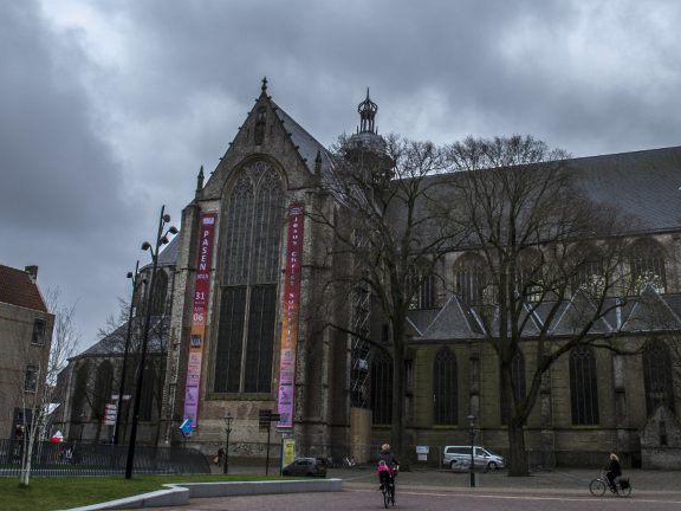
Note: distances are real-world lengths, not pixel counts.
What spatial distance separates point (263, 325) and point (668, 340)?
24.2 m

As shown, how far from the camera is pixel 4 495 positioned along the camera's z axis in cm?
1580

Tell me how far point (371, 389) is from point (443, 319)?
6999 mm

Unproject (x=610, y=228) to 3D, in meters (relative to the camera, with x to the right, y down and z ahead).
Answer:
(12.76, -1.26, 33.28)

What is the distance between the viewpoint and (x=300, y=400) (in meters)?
42.9

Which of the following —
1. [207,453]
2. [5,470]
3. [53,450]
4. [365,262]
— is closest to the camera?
[5,470]

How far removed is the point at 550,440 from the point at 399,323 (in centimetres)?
1432

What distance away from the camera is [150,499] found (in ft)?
54.2

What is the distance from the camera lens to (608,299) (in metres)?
48.3

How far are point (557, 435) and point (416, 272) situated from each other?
14218 mm

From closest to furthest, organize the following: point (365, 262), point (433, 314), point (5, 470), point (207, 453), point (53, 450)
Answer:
1. point (5, 470)
2. point (53, 450)
3. point (365, 262)
4. point (207, 453)
5. point (433, 314)

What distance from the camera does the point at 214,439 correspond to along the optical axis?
4508 centimetres

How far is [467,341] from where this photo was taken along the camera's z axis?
47377 millimetres

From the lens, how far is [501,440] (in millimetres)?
44804

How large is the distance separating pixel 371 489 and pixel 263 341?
20.0 m

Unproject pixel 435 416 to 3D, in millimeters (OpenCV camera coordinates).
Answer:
(6320, 10714, 47248)

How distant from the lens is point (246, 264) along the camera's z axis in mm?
48145

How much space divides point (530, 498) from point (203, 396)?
92.2 ft

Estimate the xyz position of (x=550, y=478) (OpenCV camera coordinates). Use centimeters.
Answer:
(975, 1035, 3284)

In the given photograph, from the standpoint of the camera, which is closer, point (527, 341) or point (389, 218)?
point (527, 341)

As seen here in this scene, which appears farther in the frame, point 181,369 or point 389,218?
point 389,218

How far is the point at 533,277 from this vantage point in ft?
119
